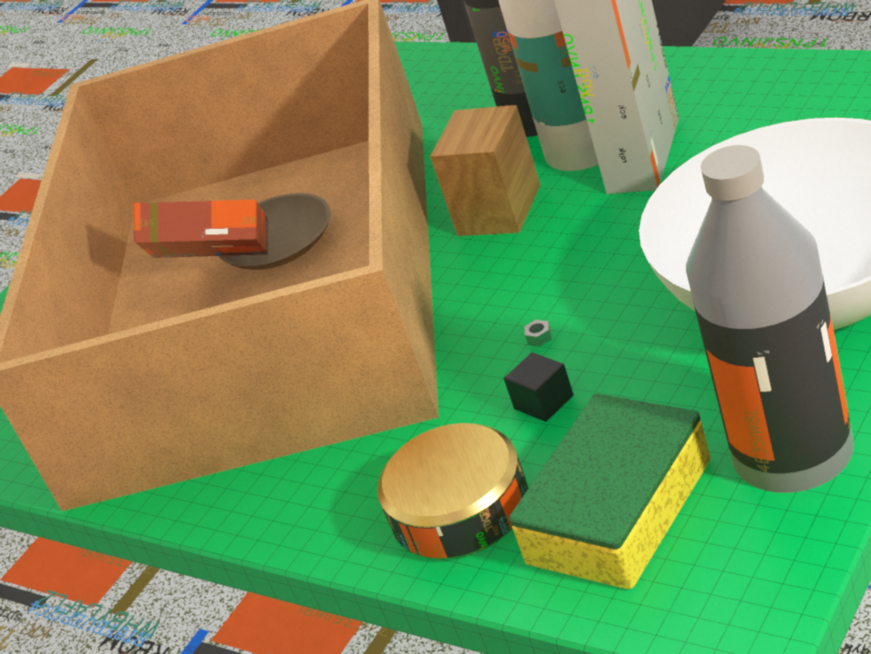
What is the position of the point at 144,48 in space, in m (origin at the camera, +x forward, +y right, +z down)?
(3.544, -0.627, -0.600)

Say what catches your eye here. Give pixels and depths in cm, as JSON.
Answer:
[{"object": "sponge", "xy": [611, 490], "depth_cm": 89.9}, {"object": "nut", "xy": [538, 332], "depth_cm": 107.7}]

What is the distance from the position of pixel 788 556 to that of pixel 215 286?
0.536 metres

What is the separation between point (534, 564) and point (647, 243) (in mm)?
228

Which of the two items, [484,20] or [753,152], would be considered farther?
[484,20]

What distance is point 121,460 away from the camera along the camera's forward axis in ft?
3.491

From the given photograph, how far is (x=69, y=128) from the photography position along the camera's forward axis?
127.0 cm

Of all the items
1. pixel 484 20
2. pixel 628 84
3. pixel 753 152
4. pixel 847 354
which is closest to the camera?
pixel 753 152

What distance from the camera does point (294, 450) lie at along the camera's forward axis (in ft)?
3.492

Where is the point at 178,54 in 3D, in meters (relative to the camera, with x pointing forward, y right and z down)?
(1.310, -0.205, -0.217)

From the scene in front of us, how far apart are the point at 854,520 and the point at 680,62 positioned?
1.764ft

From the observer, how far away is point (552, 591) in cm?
90.5

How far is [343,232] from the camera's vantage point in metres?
1.256

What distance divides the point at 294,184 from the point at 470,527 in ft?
1.587

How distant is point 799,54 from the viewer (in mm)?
1272

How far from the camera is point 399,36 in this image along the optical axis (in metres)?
3.234

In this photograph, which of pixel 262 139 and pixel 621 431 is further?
pixel 262 139

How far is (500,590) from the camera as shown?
0.917m
